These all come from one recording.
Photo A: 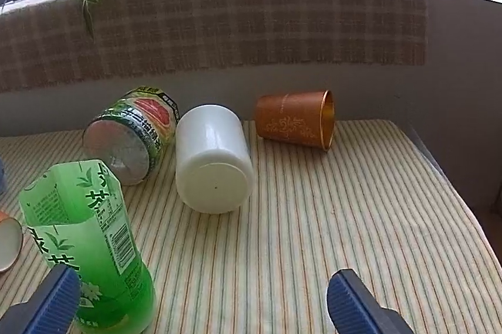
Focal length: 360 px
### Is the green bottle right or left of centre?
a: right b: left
b

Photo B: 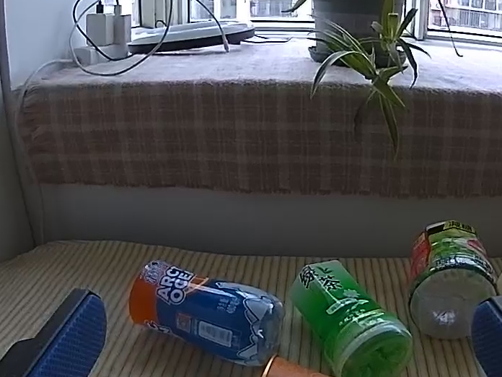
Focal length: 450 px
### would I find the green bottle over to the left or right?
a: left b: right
b

